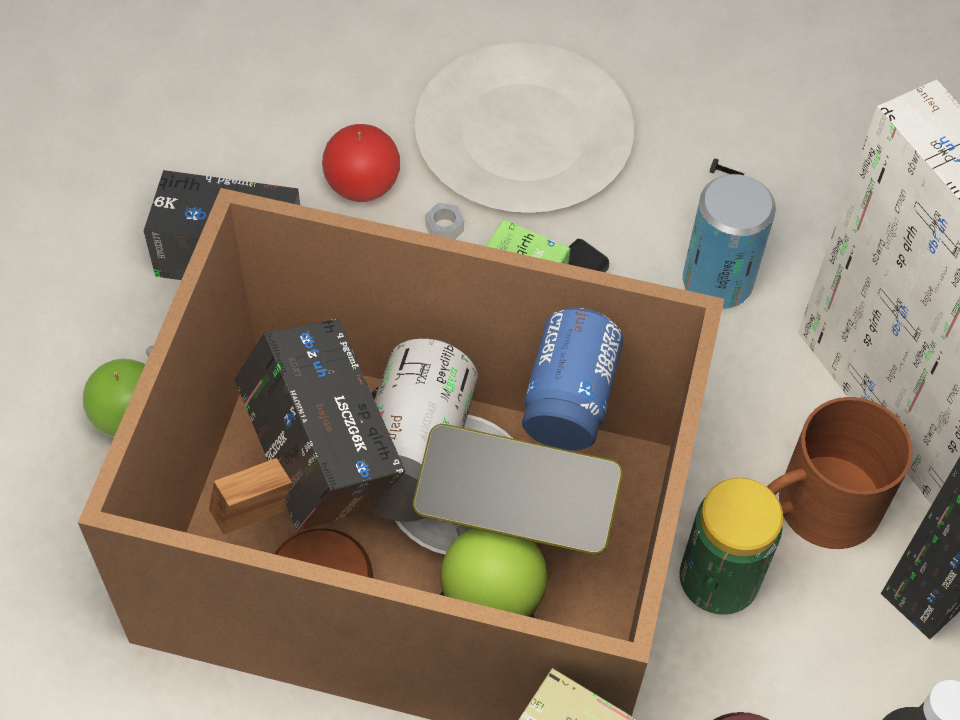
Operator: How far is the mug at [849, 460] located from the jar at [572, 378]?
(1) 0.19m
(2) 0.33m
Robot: 2
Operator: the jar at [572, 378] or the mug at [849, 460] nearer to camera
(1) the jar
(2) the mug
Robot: 1
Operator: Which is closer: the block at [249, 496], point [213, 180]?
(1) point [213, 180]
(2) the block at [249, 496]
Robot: 2
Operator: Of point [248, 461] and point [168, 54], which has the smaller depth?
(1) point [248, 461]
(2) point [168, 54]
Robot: 1
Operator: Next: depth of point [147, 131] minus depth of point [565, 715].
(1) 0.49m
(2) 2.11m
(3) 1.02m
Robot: 1
